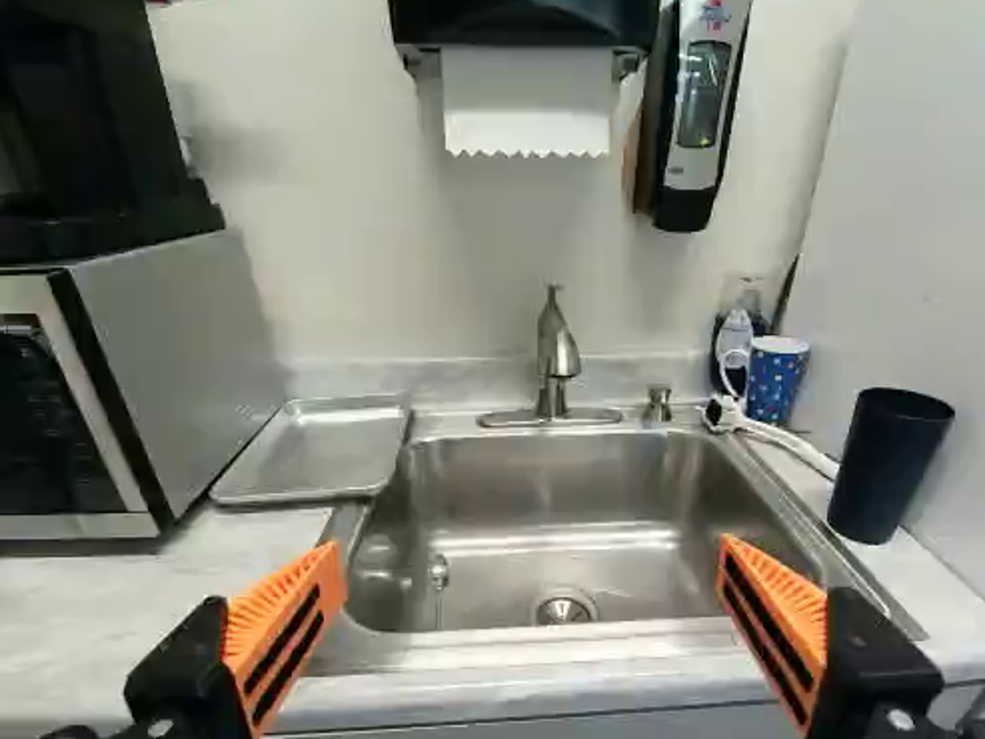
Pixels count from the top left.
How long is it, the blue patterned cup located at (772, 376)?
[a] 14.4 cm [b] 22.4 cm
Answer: [a]
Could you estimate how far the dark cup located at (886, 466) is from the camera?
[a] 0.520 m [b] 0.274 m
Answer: [a]
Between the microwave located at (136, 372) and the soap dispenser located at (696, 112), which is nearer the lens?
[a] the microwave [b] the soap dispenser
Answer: [a]
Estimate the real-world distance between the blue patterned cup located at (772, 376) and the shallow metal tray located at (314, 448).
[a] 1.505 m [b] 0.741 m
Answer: [b]
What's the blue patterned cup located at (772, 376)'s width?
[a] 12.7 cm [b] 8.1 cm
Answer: [b]
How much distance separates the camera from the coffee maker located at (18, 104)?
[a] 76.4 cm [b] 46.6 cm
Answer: [b]
